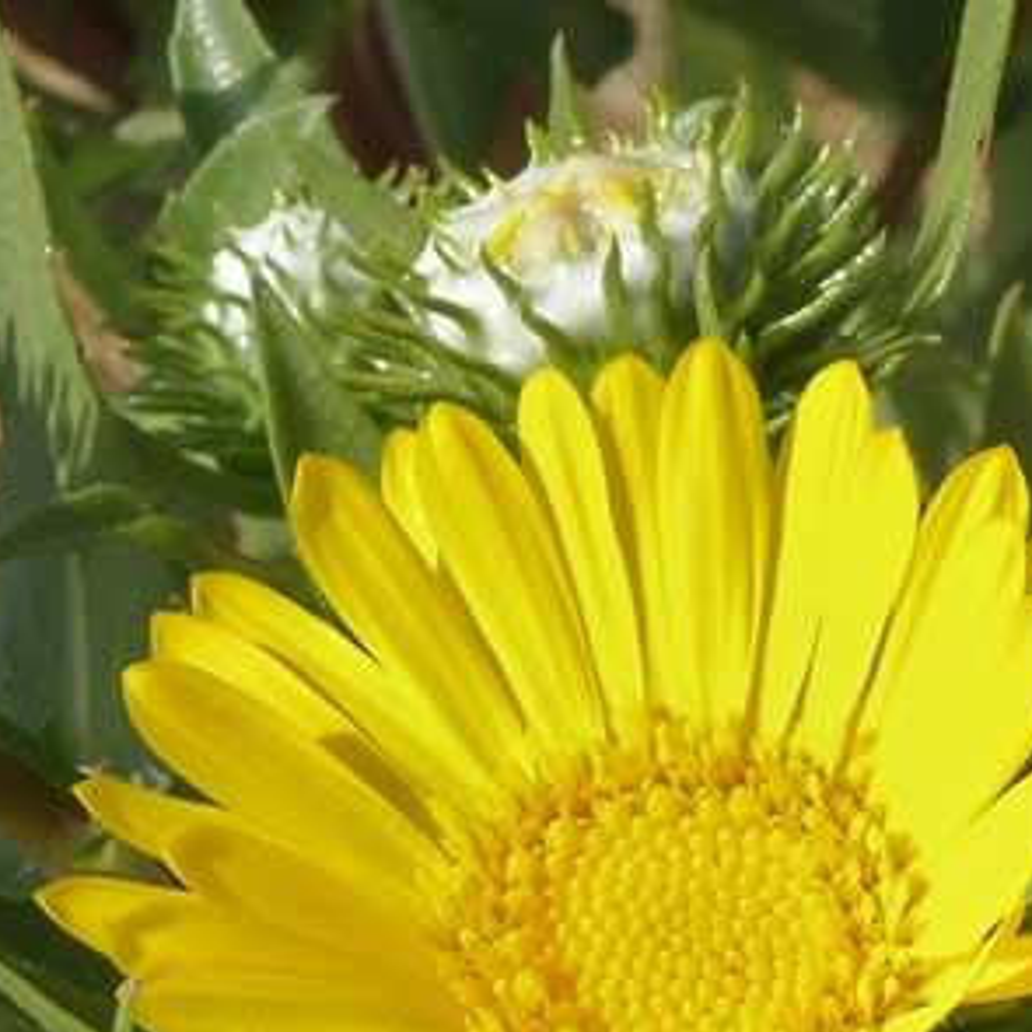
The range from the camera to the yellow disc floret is 15.1 cm.
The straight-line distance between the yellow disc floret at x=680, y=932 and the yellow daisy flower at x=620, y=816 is 0.7 cm.
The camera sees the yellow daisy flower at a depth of 15.6 cm.
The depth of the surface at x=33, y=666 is 16.9 cm.
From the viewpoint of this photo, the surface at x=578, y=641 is 15.6 cm away.
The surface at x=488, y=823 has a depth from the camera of 15.7 cm.
